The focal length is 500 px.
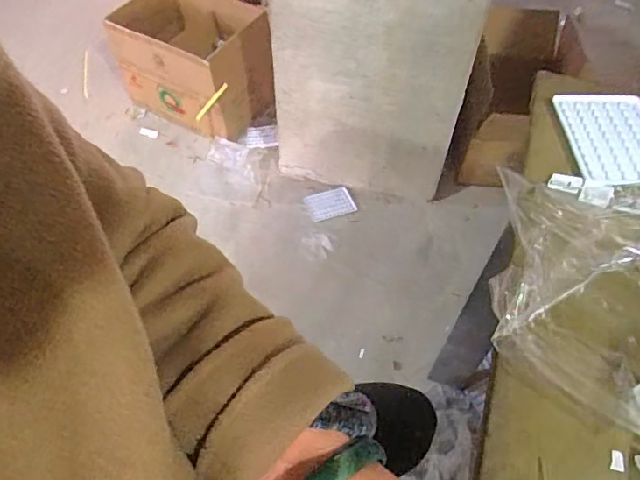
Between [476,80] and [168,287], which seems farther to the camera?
[476,80]

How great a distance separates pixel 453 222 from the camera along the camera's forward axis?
1348 mm

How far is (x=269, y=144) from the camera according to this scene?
1463mm

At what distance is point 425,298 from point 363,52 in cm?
58.1

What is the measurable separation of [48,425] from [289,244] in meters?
1.134

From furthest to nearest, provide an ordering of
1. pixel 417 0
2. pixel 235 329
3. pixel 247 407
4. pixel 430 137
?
pixel 430 137, pixel 417 0, pixel 235 329, pixel 247 407

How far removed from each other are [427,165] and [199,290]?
107.7 cm

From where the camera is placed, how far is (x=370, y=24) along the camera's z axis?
38.91 inches

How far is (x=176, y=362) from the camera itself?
0.263 metres

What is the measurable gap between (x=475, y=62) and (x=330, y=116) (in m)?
0.343

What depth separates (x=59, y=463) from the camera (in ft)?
0.569

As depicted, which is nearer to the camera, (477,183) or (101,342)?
(101,342)

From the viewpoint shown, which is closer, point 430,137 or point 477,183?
point 430,137

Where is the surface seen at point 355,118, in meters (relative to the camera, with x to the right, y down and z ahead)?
(0.085, -0.295, 1.221)

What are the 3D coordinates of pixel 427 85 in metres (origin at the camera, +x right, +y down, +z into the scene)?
(0.237, -0.341, 1.116)

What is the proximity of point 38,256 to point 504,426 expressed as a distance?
327 millimetres

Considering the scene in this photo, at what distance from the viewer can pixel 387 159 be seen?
4.268ft

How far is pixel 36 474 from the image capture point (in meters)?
0.168

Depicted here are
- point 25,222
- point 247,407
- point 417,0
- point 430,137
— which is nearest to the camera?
point 25,222

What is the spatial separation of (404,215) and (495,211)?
24.2 centimetres

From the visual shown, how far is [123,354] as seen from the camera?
0.623 ft

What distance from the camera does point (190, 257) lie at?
306mm

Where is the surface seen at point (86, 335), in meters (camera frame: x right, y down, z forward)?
(-0.086, 0.035, 0.181)
